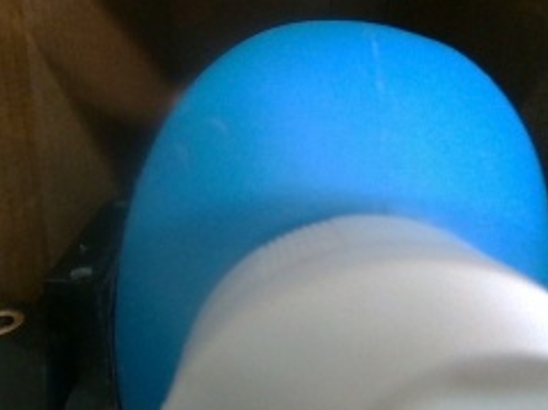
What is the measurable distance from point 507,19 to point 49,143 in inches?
3.87

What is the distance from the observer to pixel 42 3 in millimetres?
75

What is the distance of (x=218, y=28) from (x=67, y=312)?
15.8 centimetres

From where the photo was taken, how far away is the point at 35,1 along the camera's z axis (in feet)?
0.240

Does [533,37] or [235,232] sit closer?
[235,232]

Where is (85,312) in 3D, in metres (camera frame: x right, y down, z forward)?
(-0.027, 0.015, 0.070)

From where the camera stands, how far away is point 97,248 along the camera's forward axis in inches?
3.10

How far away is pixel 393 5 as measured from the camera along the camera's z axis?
0.648 feet

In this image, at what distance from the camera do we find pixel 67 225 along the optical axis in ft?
0.273

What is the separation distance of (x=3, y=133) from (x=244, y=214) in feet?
0.112

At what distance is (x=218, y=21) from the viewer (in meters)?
0.199

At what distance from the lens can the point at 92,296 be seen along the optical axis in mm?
69

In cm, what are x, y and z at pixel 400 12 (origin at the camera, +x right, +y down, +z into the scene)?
(4.7, -7.3, 18.9)

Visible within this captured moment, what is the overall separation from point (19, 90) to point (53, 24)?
17mm

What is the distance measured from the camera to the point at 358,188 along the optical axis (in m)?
0.064
